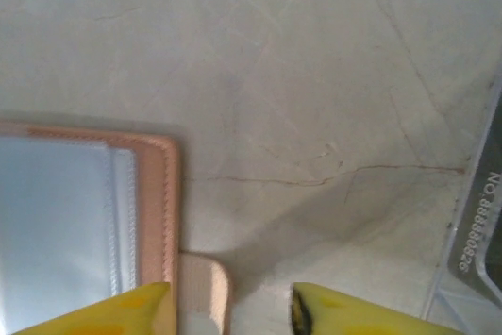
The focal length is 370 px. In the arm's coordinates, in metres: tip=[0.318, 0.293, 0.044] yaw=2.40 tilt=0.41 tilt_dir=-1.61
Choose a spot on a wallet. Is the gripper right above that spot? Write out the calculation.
Wallet: at (53, 220)
Spot straight below the gripper: (256, 256)
Offset right in the image ≈ -0.080 m
Offset up in the image ≈ 0.006 m
Image right, in the arm's axes = (cos(yaw), sin(yaw)) = (cos(2.40), sin(2.40)) = (-0.737, 0.675)
Image up, in the arm's axes = (-sin(yaw), cos(yaw)) = (-0.675, -0.737)
Move = offset right · image right + offset up · image up = -0.080 · (-0.737, 0.675) + 0.006 · (-0.675, -0.737) = (0.055, -0.058) m
New position = tip + move = (0.318, 0.293) + (0.055, -0.058) = (0.373, 0.235) m
Distance to move = √(0.055² + (-0.058)²) = 0.080 m
Lined up (within 0.02 m)? 0.080 ≥ 0.02, so no
